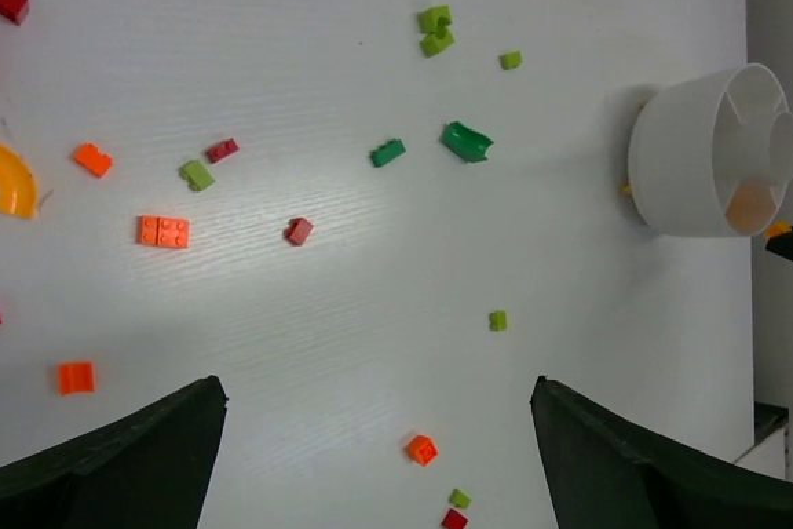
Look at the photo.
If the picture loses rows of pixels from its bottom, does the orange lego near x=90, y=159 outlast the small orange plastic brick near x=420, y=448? Yes.
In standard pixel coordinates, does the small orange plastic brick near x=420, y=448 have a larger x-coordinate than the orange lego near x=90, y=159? Yes.
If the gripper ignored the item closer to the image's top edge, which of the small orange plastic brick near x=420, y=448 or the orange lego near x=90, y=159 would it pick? The small orange plastic brick.
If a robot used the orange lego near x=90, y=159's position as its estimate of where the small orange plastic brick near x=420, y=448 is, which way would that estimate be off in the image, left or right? Left.
